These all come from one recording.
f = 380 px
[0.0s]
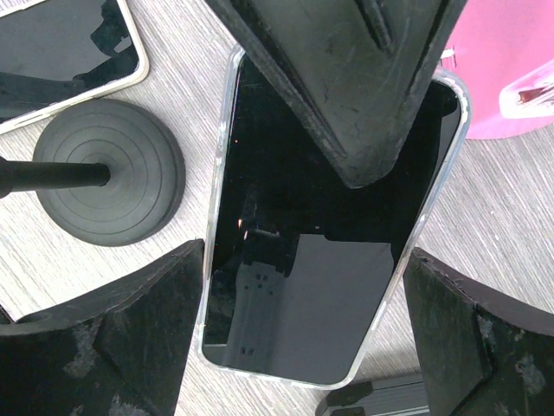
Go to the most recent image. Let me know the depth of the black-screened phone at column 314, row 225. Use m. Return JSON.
{"result_m": 0.135}
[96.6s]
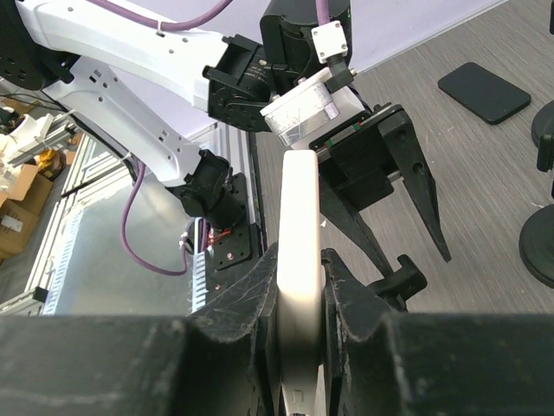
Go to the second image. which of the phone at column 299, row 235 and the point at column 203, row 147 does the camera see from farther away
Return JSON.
{"result": "point at column 203, row 147"}
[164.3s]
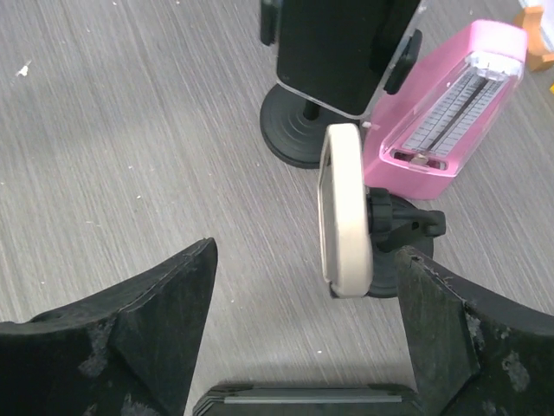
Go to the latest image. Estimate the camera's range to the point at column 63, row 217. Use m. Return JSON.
{"result_m": 0.411}
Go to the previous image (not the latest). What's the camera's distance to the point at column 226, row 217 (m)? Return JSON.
{"result_m": 0.639}
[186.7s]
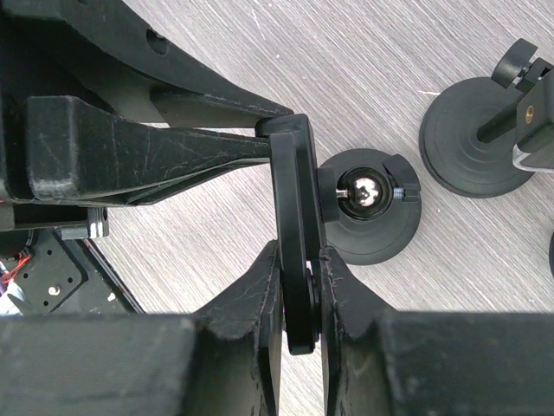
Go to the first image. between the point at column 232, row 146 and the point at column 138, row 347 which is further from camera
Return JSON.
{"result": "point at column 232, row 146"}
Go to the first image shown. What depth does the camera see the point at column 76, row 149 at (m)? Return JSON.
{"result_m": 0.291}
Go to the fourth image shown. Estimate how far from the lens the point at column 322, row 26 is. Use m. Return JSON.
{"result_m": 0.379}
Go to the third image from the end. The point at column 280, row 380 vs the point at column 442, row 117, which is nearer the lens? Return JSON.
{"result": "point at column 280, row 380"}
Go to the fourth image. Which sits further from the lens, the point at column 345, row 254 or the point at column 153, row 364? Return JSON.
{"result": "point at column 345, row 254"}
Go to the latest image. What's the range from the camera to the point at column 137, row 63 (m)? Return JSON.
{"result_m": 0.116}
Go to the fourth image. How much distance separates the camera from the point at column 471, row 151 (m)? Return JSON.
{"result_m": 0.323}
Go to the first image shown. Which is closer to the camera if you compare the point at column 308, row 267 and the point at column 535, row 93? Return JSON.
{"result": "point at column 308, row 267"}
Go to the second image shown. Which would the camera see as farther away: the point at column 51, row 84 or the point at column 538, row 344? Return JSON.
{"result": "point at column 51, row 84"}
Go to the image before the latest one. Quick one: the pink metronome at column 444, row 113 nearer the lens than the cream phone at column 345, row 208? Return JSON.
{"result": false}
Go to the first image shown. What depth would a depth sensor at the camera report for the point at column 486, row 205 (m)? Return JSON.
{"result_m": 0.292}
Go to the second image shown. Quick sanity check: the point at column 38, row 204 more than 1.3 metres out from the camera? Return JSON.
{"result": true}
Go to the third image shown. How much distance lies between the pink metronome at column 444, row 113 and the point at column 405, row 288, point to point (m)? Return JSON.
{"result_m": 0.197}
